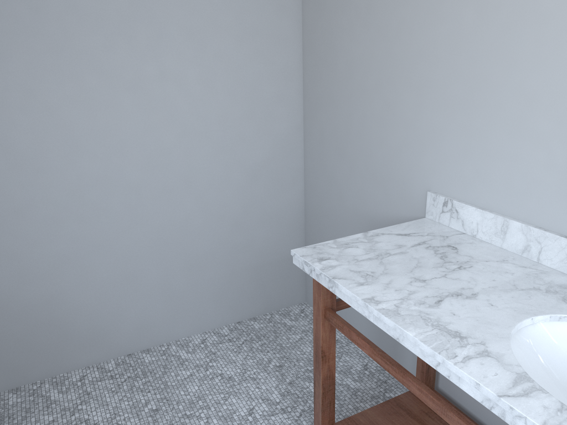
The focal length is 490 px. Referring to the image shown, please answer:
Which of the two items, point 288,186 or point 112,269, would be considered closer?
point 112,269

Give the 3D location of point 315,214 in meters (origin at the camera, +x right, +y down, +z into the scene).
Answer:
(0.18, 0.01, 2.79)

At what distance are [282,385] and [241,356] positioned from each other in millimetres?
323

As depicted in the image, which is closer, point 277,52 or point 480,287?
point 480,287

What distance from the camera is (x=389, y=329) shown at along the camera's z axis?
4.19 feet

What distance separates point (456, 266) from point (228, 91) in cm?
147

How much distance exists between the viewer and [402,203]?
2110 millimetres

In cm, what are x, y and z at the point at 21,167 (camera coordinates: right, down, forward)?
(-114, -20, 213)

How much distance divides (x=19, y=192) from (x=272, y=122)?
1.27 meters

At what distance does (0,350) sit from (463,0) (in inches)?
96.7

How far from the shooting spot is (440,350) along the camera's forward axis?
1131 millimetres

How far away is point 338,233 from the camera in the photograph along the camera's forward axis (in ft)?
8.57

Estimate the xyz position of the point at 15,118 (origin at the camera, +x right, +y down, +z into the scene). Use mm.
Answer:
(-1131, -398, 2071)

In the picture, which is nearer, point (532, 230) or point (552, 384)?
point (552, 384)

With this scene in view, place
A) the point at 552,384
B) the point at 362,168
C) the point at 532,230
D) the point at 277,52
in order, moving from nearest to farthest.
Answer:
the point at 552,384
the point at 532,230
the point at 362,168
the point at 277,52

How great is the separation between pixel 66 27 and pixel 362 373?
81.7 inches

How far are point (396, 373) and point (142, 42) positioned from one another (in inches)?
69.8

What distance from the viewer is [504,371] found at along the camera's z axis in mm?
1054

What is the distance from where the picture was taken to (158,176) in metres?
2.43

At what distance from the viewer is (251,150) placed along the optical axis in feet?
8.63

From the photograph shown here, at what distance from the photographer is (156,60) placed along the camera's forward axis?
2275 mm

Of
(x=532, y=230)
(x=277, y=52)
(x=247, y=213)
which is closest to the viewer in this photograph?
(x=532, y=230)

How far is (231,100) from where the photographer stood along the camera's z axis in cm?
250
